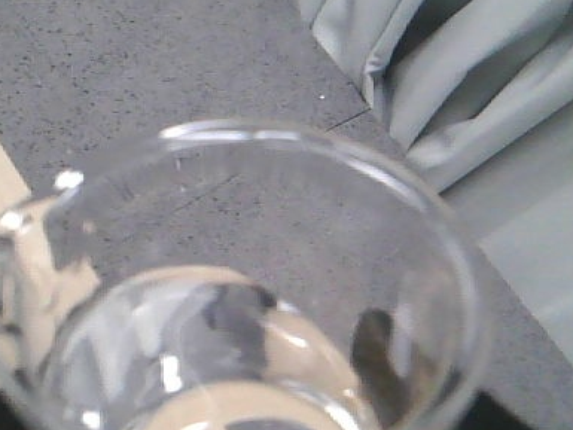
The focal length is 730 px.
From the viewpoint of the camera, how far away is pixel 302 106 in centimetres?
52.2

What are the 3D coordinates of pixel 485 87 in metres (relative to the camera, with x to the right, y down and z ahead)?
(0.144, -0.093, 0.538)

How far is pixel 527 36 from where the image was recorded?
1.650 feet

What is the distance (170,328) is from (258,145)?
0.072 meters

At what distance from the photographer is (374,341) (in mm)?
104

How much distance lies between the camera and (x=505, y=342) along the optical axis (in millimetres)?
526

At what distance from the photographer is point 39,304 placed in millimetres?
105

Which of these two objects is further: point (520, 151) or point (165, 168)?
point (520, 151)

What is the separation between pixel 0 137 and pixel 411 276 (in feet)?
0.856

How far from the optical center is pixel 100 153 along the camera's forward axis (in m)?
0.377

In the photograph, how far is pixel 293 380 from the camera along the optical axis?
9.1cm

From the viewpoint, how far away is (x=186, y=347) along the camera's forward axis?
95 millimetres

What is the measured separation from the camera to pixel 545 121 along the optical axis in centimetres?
54.5

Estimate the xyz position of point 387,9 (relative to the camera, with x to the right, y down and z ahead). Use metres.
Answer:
(0.074, -0.151, 0.535)

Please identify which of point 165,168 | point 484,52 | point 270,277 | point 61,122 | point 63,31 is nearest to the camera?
point 270,277

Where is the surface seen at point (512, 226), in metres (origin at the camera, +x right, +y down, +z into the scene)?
(0.176, 0.009, 0.589)

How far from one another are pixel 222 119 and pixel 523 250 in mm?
272

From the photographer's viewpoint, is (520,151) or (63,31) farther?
(520,151)

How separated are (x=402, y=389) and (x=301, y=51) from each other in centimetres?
49.2

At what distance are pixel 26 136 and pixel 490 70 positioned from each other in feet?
1.083

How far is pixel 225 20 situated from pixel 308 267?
408mm

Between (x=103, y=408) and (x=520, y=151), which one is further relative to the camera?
(x=520, y=151)

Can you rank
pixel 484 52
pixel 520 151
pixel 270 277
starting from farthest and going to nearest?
pixel 520 151, pixel 484 52, pixel 270 277
